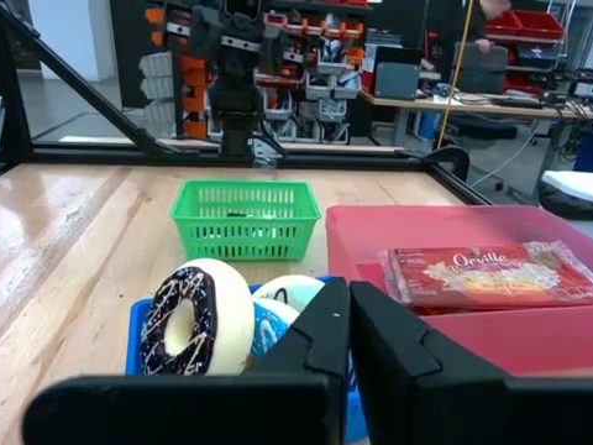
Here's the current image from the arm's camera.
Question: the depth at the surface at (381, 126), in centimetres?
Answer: Close to 292.8 cm.

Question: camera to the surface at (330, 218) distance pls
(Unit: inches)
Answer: 15.9 in.

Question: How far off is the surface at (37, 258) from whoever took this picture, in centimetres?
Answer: 41.9 cm from the camera.

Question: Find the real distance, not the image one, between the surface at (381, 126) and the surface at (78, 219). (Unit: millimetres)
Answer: It comes to 2676 mm.

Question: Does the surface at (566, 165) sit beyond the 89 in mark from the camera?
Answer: Yes

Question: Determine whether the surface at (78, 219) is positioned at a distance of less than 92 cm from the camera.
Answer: Yes

